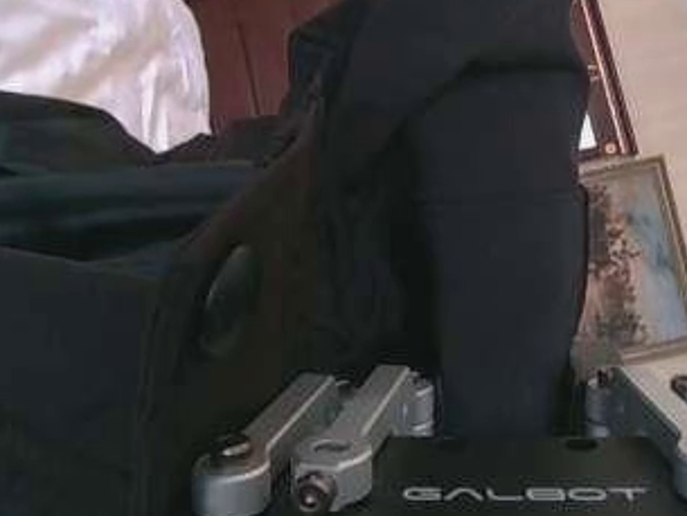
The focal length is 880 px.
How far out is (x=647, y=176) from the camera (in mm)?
3574

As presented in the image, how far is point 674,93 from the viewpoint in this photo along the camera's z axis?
3583 mm

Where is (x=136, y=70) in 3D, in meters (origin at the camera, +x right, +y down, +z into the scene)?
(-0.326, -0.298, 1.421)

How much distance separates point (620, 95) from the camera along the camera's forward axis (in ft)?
11.68

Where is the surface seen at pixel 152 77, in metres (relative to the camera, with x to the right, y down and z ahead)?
(-0.318, -0.304, 1.499)

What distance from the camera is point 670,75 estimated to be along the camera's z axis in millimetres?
3586

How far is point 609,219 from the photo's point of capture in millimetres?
3533

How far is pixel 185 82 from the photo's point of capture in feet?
5.58

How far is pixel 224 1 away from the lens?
3316 mm

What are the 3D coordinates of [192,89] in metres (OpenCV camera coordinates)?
(-0.289, -0.329, 1.726)

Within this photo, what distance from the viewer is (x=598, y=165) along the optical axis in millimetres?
3530

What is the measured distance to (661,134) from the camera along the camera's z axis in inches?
141.17
